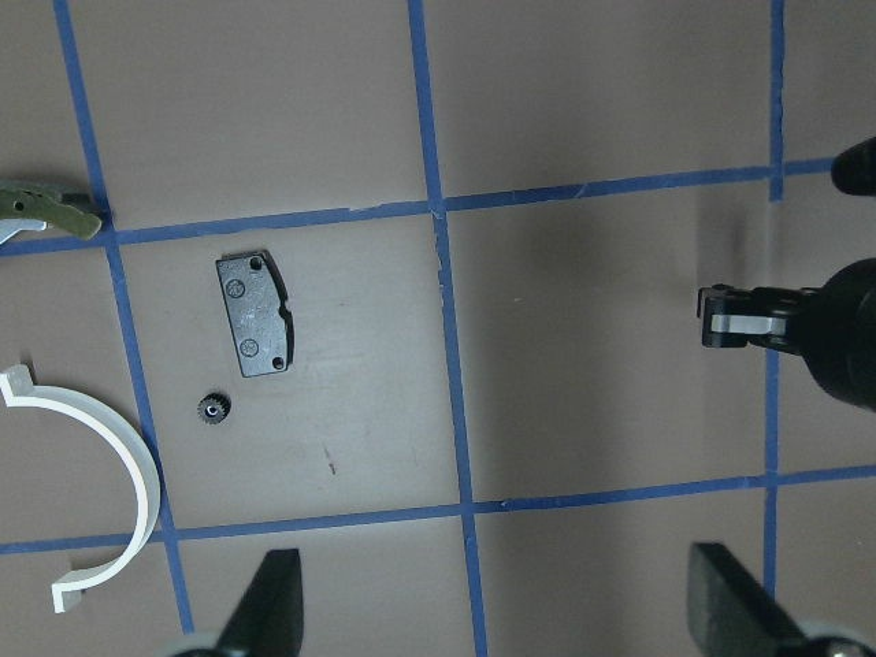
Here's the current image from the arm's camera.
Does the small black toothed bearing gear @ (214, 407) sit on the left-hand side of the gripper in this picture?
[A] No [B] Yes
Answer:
[B] Yes
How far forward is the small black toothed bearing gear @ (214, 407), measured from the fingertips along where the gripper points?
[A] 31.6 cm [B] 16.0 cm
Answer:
[A] 31.6 cm
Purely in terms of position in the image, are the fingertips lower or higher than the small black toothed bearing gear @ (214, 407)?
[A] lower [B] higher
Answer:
[A] lower
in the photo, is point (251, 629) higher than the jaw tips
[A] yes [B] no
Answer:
[B] no
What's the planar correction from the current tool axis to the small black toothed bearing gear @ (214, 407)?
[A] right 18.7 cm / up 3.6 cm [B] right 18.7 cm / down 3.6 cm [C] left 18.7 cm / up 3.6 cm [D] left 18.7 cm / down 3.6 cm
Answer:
[D] left 18.7 cm / down 3.6 cm
